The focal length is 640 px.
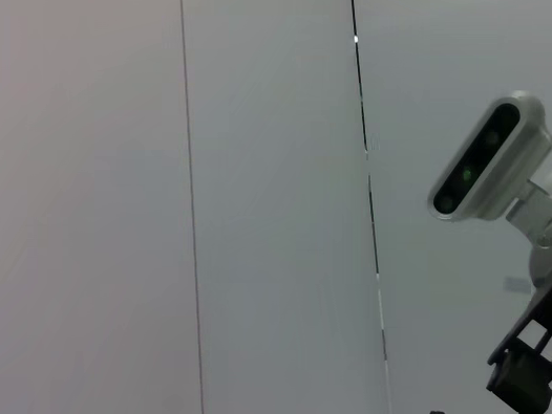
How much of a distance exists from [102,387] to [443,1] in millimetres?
707

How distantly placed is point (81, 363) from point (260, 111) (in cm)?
36.6

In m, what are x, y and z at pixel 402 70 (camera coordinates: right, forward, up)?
(0.188, 0.946, 0.203)

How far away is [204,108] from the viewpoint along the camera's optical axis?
65.6 cm

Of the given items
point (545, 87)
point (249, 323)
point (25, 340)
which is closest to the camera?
point (25, 340)

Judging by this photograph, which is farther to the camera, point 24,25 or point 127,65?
point 127,65

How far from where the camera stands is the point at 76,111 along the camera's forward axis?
1.693ft

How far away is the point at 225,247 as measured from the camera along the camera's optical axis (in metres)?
0.655

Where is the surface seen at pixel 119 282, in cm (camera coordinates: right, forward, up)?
(-12.9, 53.1, -6.2)

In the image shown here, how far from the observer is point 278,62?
2.599 ft

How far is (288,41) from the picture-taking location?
2.686 feet

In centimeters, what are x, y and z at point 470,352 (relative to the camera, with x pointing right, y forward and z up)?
(26.4, 87.0, -19.8)

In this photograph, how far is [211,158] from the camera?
65.5 centimetres

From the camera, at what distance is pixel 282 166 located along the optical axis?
2.520 feet

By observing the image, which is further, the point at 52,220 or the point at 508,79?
the point at 508,79

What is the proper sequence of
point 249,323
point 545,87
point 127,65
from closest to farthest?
1. point 127,65
2. point 249,323
3. point 545,87

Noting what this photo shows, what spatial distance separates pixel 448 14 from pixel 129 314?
639 millimetres

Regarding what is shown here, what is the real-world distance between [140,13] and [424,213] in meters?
0.506

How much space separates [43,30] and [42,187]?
0.122m

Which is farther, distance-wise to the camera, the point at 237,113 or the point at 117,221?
the point at 237,113

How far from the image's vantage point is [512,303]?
844 millimetres

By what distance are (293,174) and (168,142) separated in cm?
22.1

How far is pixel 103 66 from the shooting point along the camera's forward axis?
546 millimetres
